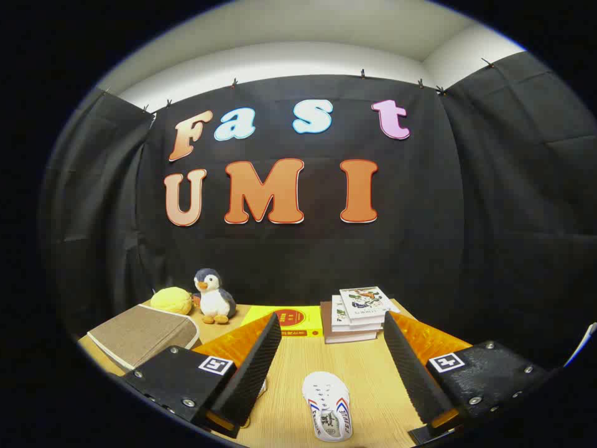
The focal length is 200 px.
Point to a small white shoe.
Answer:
(328, 404)

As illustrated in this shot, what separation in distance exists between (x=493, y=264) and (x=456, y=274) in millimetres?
207

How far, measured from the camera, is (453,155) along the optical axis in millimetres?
703

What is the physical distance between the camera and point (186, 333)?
1.025 ft

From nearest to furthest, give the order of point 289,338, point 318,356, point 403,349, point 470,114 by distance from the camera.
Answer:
point 403,349 < point 318,356 < point 289,338 < point 470,114

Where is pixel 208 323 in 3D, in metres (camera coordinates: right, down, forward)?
(-0.327, 0.379, 0.571)

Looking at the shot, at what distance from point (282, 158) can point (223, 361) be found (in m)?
0.894

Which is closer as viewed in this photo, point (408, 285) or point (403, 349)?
point (403, 349)

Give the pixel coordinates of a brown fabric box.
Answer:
(141, 336)

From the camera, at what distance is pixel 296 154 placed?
85.9 centimetres

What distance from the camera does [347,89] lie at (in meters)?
0.833

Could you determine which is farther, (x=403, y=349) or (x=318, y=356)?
(x=318, y=356)

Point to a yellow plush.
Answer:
(171, 300)

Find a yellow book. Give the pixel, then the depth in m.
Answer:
(293, 320), 0.556 m

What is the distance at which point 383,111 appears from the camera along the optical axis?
2.647ft

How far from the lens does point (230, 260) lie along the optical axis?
906 millimetres

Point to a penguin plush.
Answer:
[214,297]

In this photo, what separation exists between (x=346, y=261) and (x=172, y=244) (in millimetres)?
912

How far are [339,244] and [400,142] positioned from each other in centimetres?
61.8

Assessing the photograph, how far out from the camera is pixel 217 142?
3.020 ft

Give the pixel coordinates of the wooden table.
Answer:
(374,386)

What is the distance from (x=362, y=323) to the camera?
0.467m

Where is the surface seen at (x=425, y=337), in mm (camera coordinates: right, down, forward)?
(69, 75, 82)
